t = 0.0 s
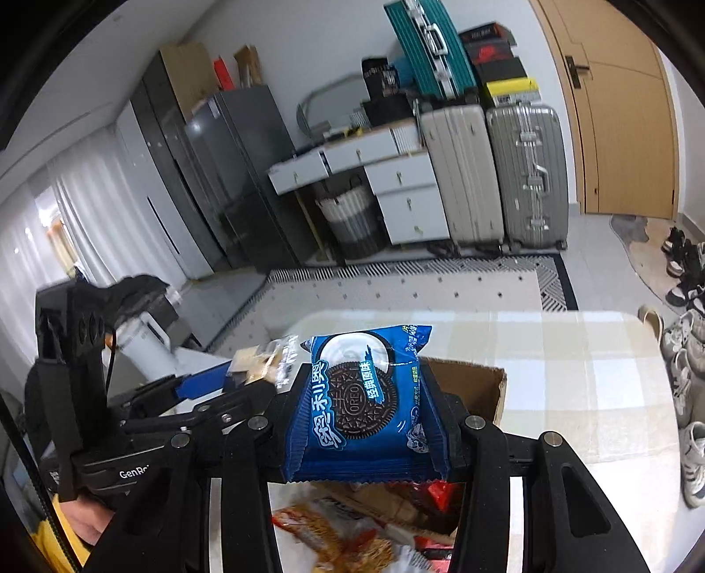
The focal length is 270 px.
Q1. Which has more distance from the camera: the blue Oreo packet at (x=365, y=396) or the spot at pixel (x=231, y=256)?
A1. The spot at pixel (x=231, y=256)

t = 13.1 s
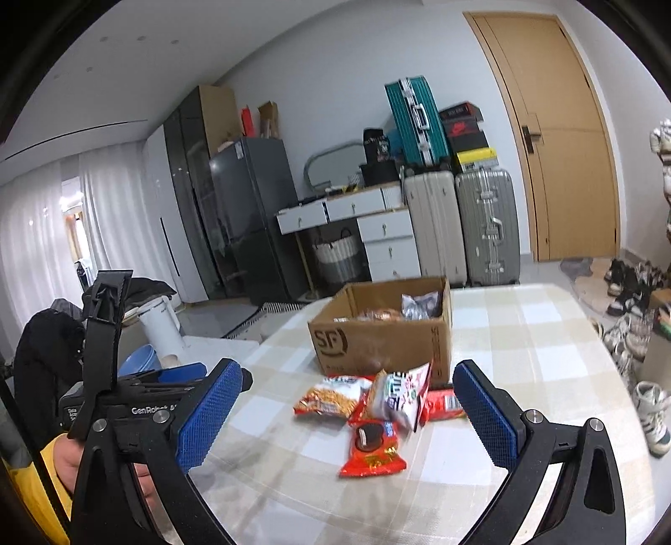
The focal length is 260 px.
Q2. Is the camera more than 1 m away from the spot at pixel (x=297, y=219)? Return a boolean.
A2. True

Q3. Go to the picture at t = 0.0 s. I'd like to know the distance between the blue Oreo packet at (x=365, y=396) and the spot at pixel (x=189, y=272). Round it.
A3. Approx. 3.4 m

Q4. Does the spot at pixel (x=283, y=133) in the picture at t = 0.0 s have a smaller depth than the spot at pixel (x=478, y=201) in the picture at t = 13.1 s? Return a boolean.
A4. False

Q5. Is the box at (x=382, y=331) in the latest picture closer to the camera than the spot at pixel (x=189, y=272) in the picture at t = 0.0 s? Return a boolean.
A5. True

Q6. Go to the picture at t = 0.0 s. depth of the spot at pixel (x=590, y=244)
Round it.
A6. Approx. 1.1 m

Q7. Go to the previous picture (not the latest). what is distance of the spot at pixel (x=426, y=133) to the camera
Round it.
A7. Approx. 1.0 m

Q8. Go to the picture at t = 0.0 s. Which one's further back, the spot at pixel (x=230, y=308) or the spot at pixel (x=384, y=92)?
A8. The spot at pixel (x=230, y=308)

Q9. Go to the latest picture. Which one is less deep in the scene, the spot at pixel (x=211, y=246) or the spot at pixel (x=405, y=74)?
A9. The spot at pixel (x=405, y=74)

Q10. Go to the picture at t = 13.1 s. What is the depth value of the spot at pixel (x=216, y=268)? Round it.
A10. Approx. 2.5 m

